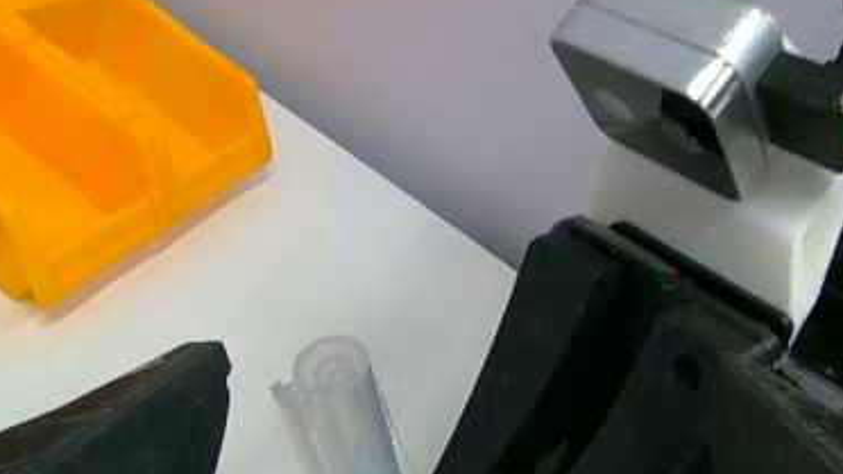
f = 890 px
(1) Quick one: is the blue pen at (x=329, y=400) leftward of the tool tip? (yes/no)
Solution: yes
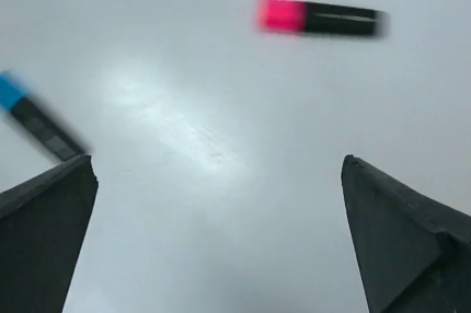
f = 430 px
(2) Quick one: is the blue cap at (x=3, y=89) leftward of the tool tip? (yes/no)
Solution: yes
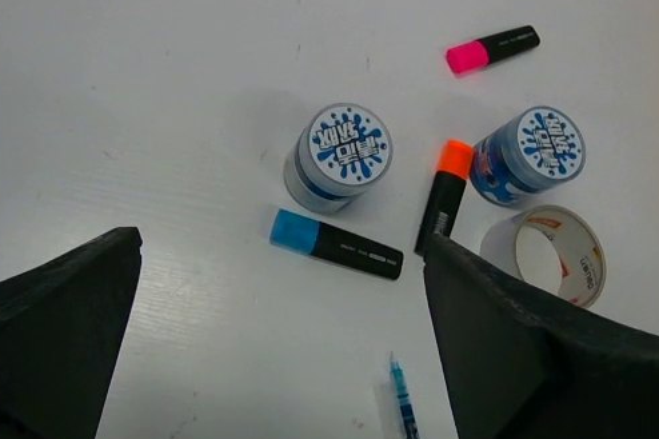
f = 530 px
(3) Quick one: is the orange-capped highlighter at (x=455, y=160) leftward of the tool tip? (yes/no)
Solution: no
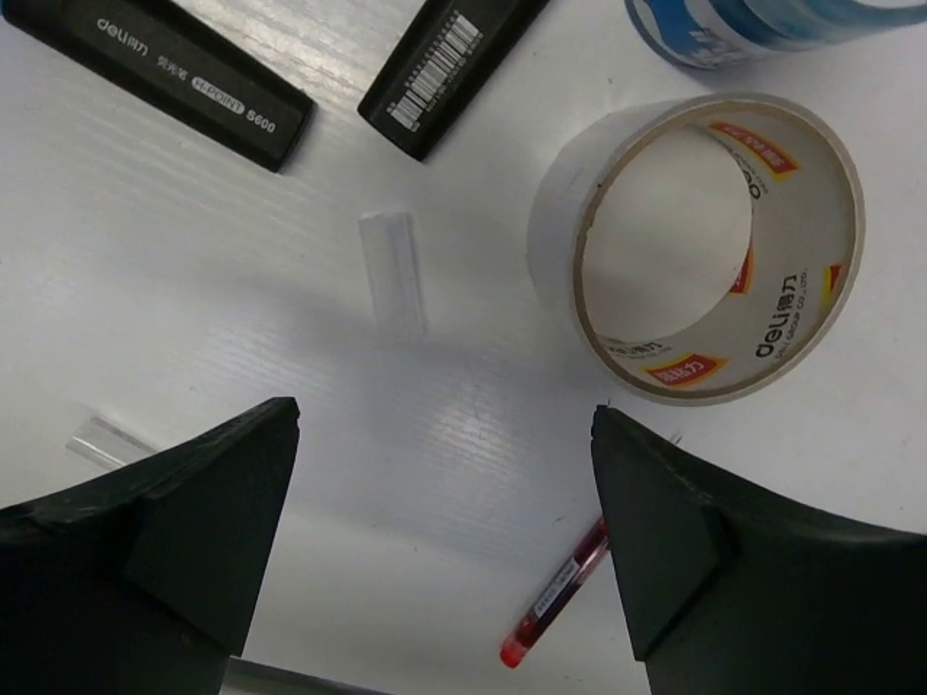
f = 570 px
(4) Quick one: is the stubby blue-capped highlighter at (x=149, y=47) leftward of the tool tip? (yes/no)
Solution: yes
